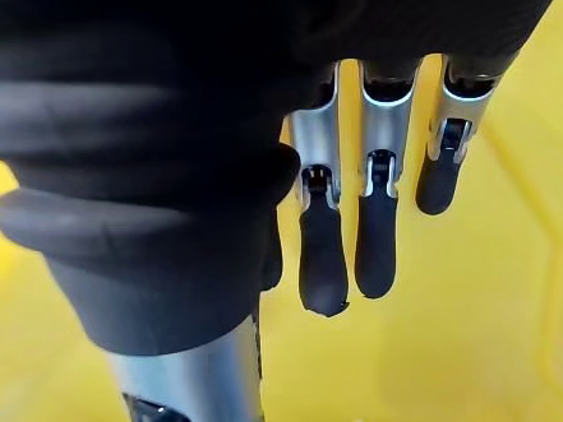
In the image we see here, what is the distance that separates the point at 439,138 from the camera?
121 mm

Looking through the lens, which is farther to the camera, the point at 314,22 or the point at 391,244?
the point at 391,244

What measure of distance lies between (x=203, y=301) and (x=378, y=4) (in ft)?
0.162

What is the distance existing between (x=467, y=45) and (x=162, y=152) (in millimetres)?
56

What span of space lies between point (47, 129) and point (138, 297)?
0.076ft

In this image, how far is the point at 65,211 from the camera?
5.1cm

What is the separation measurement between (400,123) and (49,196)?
0.094m

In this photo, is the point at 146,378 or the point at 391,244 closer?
the point at 146,378

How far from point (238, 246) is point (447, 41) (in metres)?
0.050

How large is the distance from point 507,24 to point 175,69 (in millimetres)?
56

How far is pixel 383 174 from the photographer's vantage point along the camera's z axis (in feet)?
0.408

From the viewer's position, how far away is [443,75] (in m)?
0.113

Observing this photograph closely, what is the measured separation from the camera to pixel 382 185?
0.413 feet

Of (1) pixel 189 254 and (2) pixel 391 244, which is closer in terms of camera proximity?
(1) pixel 189 254

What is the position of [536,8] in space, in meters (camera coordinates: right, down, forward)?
(0.042, -0.034, 0.063)

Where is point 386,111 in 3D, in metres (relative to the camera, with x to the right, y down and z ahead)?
(0.031, -0.029, 0.112)

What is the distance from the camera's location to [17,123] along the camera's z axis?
4.6 cm

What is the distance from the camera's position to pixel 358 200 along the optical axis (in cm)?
13.6

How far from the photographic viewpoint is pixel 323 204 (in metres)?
0.124

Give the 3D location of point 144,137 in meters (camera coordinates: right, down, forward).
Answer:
(-0.015, -0.008, 0.046)

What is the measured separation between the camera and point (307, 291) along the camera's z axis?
0.128 metres
